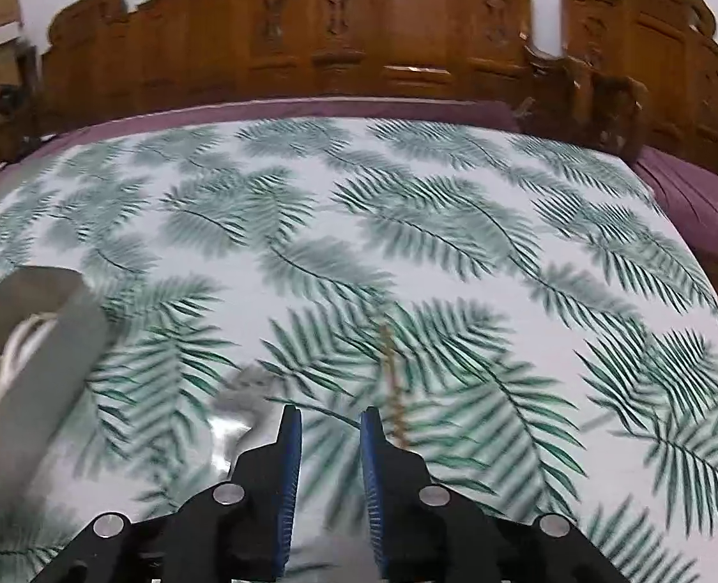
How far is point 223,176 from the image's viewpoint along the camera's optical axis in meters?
0.446

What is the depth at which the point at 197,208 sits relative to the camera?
38.8cm

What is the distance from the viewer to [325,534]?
0.516 feet

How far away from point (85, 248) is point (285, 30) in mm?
1086

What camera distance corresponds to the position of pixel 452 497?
3.15 inches

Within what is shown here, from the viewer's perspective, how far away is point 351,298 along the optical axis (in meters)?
0.277

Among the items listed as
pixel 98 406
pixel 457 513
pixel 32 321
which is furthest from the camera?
pixel 32 321

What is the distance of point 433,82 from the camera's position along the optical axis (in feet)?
3.492

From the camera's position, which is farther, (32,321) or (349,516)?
(32,321)

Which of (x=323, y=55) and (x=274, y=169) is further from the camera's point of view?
(x=323, y=55)

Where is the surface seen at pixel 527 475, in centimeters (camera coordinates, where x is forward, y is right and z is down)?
(17.6, 9.0, 9.4)

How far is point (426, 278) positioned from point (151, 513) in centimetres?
24.0

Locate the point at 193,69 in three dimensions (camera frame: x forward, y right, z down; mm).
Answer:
(1173, -575, -821)

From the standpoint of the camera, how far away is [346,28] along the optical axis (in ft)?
3.406

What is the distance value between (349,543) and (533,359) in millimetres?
158

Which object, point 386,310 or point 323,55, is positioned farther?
point 323,55

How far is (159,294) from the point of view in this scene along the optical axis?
28.7cm

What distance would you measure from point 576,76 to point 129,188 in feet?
2.388

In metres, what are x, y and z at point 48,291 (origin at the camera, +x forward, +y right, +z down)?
(0.252, -0.256, -0.006)

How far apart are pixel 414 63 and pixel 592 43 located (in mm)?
586

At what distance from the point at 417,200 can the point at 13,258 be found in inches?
19.49

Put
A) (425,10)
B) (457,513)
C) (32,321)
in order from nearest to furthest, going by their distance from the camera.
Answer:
(457,513) < (32,321) < (425,10)

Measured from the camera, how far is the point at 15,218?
1.464 ft
